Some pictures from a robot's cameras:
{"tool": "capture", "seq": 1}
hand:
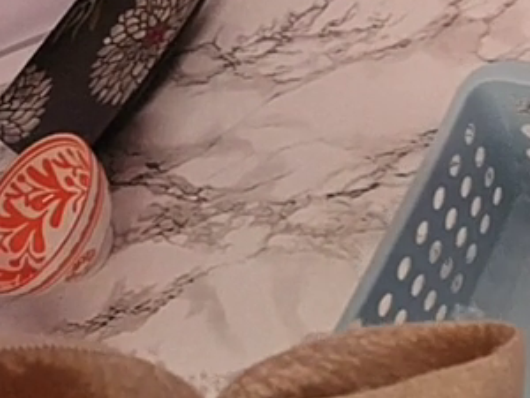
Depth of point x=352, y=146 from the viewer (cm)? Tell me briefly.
Measured from the camera, point x=352, y=146 is 34.2 cm away.
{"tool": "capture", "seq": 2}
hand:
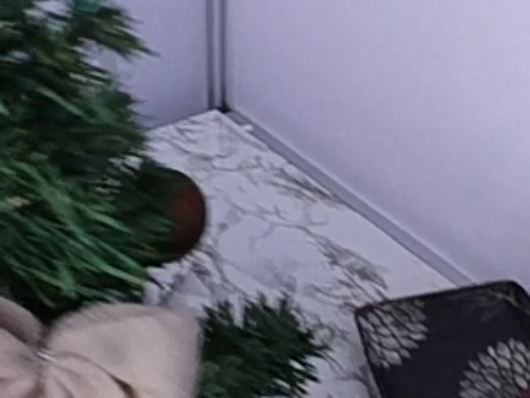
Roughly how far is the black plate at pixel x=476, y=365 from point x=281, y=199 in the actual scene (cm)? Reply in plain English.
Straight-line distance, the black plate at pixel x=476, y=365 to point x=281, y=199: 32.6 cm.
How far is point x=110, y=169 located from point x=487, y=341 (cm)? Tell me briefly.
As the crow flies, point x=110, y=169 to point x=487, y=341 is 48.7 cm.
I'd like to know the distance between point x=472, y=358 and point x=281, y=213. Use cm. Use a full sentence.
Taking depth into account, point x=472, y=358 and point x=281, y=213 are 29.3 cm apart.
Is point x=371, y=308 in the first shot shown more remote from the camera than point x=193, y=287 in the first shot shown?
nope
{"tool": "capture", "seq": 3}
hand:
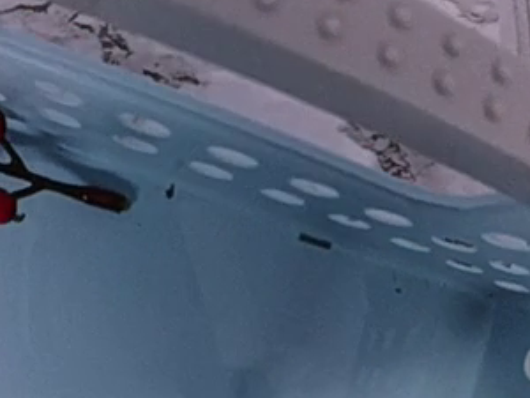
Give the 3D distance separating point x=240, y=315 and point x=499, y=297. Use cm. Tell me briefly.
The estimated distance from point x=499, y=297 to point x=240, y=315 is 6.7 cm.
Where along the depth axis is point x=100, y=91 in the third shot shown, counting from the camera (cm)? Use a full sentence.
Measured from the camera, point x=100, y=91 in the third shot shown is 8.3 cm away.
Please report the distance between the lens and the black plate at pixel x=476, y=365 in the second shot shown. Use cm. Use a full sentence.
The black plate at pixel x=476, y=365 in the second shot shown appears at a camera distance of 53.6 cm.
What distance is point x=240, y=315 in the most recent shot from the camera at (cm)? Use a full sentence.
The camera depth at point x=240, y=315 in the most recent shot is 13.3 cm.
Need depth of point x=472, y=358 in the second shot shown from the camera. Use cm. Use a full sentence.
The camera is separated from point x=472, y=358 in the second shot shown by 54.3 cm.
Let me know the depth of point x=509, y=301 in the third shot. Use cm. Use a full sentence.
Point x=509, y=301 in the third shot lies at roughly 14.5 cm from the camera.
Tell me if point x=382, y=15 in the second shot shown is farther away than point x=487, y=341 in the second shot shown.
yep
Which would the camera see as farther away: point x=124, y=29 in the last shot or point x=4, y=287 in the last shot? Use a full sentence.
Comparing point x=124, y=29 in the last shot with point x=4, y=287 in the last shot, the object at greater depth is point x=4, y=287 in the last shot.
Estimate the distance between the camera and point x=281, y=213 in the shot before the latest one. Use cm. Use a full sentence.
Point x=281, y=213 in the shot before the latest one is at a depth of 73.4 cm.
